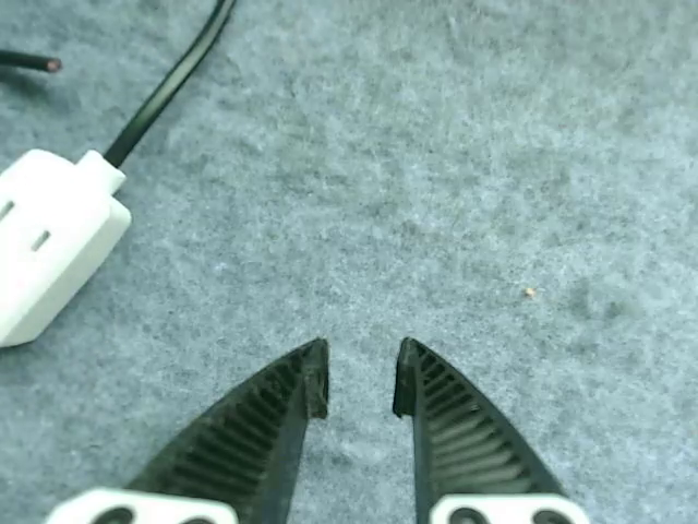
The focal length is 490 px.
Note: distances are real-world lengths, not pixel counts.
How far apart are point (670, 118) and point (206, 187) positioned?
157 mm

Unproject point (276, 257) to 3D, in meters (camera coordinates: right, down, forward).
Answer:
(-0.026, -0.002, 0.151)

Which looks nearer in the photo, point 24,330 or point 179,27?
point 24,330

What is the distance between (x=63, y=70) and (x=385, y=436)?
14.7 cm

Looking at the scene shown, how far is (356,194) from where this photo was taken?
0.510ft

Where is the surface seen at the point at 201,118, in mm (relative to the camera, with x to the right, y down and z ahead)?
(-49, -44, 152)

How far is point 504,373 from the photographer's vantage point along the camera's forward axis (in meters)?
0.156

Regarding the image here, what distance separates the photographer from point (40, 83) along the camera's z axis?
0.147 metres

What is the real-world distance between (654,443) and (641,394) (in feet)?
0.054

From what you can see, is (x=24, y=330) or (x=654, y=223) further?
(x=654, y=223)

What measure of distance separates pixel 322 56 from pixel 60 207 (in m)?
0.088

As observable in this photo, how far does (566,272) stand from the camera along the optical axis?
6.34 inches

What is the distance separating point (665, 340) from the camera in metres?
0.163

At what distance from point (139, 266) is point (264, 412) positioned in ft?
0.241

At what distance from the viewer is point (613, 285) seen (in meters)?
0.163

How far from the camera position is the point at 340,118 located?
156 millimetres

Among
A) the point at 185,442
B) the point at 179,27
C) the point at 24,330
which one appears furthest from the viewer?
the point at 179,27

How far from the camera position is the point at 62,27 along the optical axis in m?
0.148

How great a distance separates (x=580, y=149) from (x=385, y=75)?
6.9 cm

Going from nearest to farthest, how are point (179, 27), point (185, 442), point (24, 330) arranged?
point (185, 442), point (24, 330), point (179, 27)

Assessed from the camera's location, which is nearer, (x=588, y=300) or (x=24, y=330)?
(x=24, y=330)

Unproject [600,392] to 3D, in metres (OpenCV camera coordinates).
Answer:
(0.077, 0.041, 0.158)

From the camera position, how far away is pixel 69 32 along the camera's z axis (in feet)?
0.487
